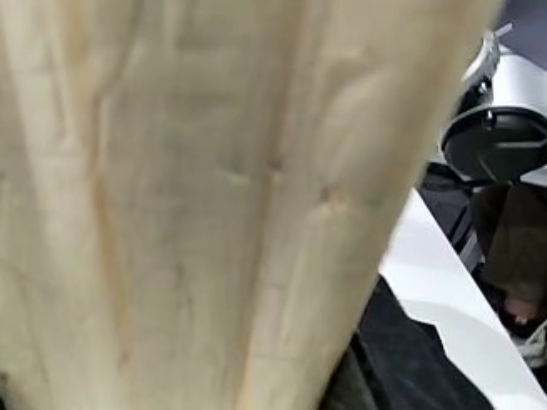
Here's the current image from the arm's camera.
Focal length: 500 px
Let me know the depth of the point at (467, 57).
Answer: Measured from the camera, the point at (467, 57) is 4.3 centimetres away.
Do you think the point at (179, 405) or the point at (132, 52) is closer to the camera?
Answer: When the point at (179, 405) and the point at (132, 52) are compared by distance to the camera, the closer is the point at (132, 52).
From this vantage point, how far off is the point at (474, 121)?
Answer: The estimated depth of the point at (474, 121) from the camera is 39.2 centimetres.
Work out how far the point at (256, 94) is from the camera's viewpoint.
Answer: As far as I can tell, the point at (256, 94) is 4.1 centimetres from the camera.
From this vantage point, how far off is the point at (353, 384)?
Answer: Along the camera's viewing axis, the point at (353, 384) is 6.3 centimetres out.
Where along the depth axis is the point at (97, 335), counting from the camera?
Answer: The distance between the camera and the point at (97, 335) comes out to 5.2 centimetres.
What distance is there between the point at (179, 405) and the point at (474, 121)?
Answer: Measured point to point, the point at (179, 405) and the point at (474, 121) are 37.3 centimetres apart.
